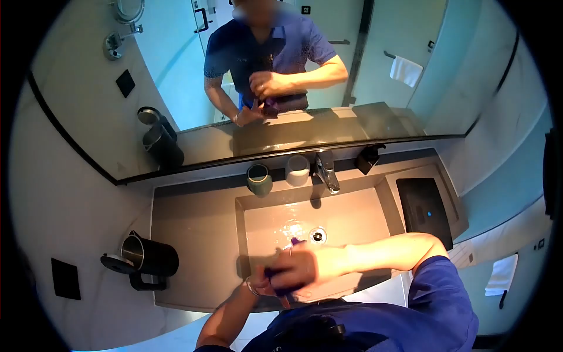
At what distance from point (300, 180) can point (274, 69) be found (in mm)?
423

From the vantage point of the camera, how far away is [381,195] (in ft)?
2.345

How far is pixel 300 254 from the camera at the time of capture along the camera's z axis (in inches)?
10.06

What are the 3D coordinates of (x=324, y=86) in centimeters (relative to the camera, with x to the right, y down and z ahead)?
(14.3, -30.7, 56.8)

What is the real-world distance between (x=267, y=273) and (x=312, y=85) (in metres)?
0.549

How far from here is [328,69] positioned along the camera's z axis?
0.524 metres

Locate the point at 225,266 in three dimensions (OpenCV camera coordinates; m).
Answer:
(-0.177, 0.285, 0.483)

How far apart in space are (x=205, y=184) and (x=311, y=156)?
0.382 m

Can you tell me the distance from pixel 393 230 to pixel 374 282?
27.6 cm

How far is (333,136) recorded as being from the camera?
35.35 inches

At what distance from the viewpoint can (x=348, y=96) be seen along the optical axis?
167.3 centimetres

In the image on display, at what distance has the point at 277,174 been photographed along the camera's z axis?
61.0 centimetres

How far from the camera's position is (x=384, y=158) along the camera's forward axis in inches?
27.17

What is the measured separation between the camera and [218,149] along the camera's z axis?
707 mm

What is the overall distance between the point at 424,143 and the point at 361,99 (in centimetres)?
117.2

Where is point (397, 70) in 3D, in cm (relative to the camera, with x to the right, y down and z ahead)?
(100.9, -90.9, 116.0)

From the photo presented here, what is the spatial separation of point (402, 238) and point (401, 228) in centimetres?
39.7

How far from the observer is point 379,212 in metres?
0.703
